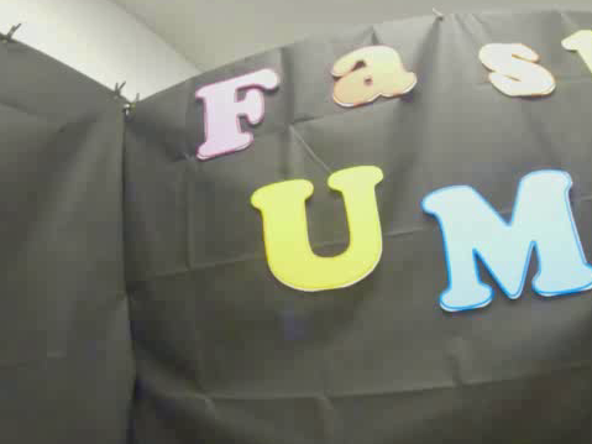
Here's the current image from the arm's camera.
> Compute the depth of point (300, 186) in camera coordinates. Report lengths in metres. No need to be exact. Digits only.
0.99
> Depth reading at point (230, 429)? Report lengths in metres. No need to be exact. Digits only.
0.94
> Camera-to-point (143, 359) range? Report lengths in metres. No need to be exact. Digits only.
1.14
> Depth to point (469, 126), please. Report lengths in metres. No need to be exact. Digits only.
0.86
> Distance between point (143, 359) and point (300, 186) please
Report lengths in metres. No need to be exact. Digits only.
0.80
